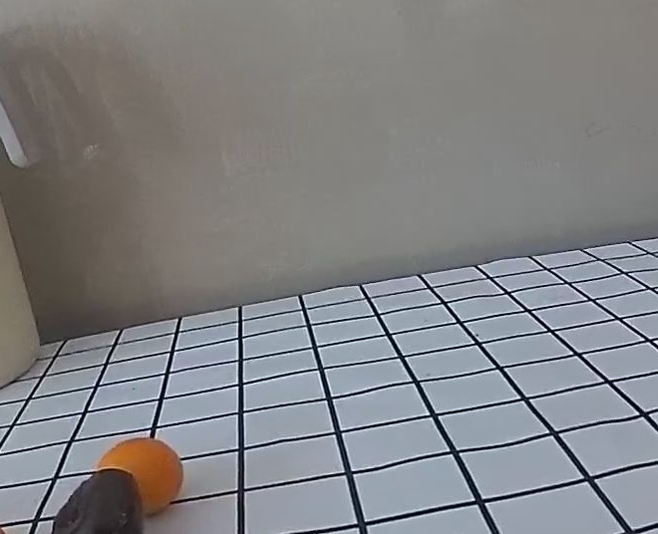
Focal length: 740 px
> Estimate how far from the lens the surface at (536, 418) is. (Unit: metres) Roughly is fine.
0.33 m
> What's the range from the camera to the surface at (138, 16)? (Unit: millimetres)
545 mm
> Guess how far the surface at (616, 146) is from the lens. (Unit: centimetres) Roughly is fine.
60 cm
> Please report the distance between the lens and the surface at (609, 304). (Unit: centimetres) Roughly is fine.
46 cm
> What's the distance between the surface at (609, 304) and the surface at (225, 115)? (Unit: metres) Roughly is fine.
0.31 m
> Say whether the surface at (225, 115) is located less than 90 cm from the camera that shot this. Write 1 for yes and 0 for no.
1
